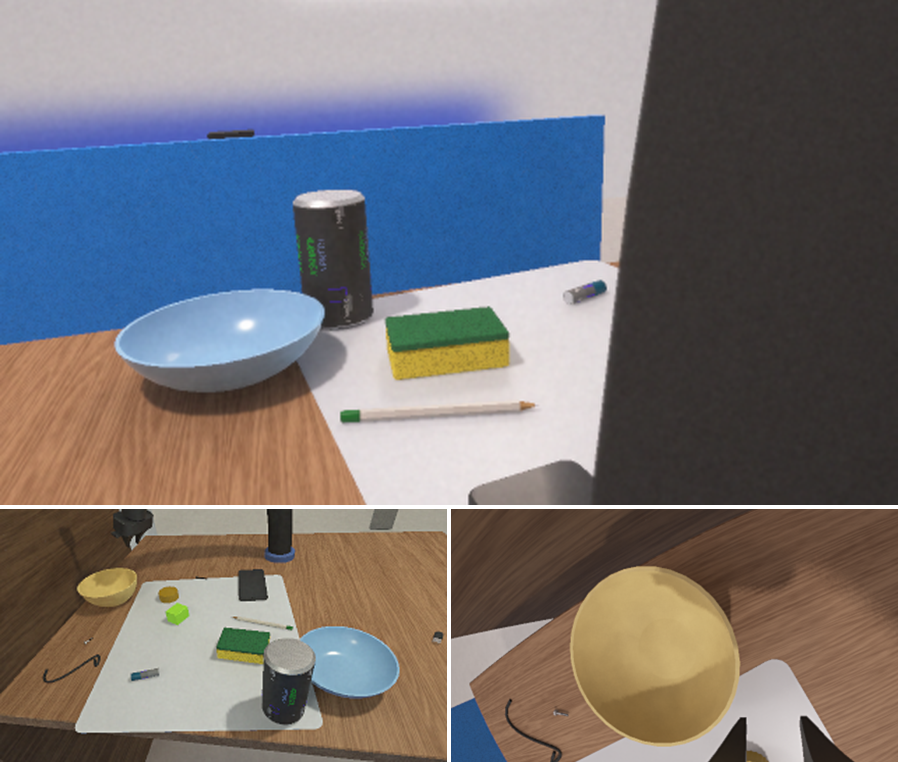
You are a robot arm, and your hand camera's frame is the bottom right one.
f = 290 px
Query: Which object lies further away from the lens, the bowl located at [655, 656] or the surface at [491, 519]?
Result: bowl located at [655, 656]
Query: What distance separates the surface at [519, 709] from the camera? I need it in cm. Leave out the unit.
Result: 35.5
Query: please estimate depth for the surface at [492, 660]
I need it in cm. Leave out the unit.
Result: 167.3
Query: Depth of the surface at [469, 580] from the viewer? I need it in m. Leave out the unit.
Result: 0.274
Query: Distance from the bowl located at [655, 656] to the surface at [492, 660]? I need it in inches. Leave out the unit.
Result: 72.3
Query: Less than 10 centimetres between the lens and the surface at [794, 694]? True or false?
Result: False
